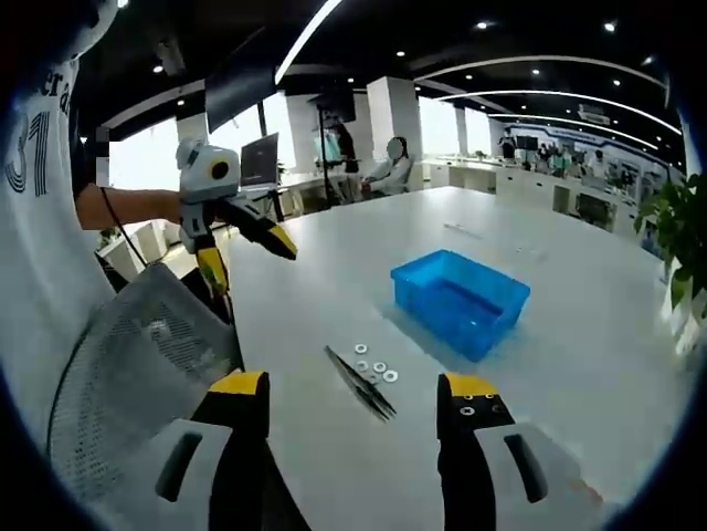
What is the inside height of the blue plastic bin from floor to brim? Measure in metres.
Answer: 0.051 m
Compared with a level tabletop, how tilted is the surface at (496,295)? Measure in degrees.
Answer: 81°
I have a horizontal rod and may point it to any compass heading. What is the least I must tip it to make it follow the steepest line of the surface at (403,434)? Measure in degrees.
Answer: 0°
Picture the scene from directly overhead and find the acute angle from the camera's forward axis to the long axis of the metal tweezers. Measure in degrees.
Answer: 31°
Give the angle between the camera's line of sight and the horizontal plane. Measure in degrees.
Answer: 27°
